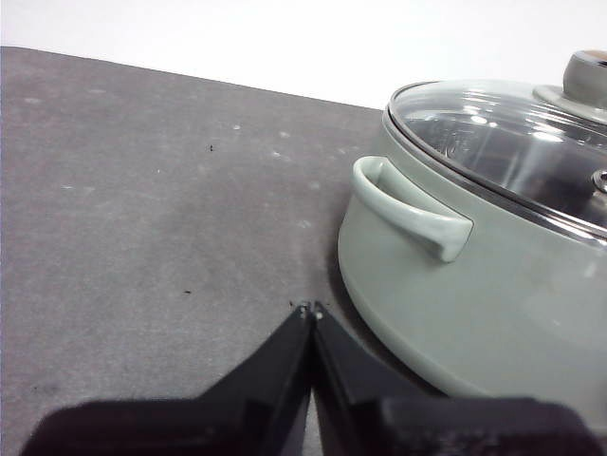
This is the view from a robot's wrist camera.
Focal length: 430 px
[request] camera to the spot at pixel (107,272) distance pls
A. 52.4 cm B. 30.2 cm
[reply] B. 30.2 cm
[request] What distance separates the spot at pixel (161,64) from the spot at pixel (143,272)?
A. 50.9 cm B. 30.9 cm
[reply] A. 50.9 cm
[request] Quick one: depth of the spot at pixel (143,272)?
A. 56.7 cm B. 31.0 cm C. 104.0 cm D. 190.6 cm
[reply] B. 31.0 cm
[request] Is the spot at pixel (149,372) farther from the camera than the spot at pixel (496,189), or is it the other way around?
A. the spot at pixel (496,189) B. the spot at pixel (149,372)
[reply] B. the spot at pixel (149,372)
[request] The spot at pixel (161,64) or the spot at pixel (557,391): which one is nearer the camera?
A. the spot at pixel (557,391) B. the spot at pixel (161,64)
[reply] A. the spot at pixel (557,391)
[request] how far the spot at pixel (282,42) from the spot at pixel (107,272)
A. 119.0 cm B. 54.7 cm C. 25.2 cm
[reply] B. 54.7 cm
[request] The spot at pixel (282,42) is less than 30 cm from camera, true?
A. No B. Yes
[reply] A. No
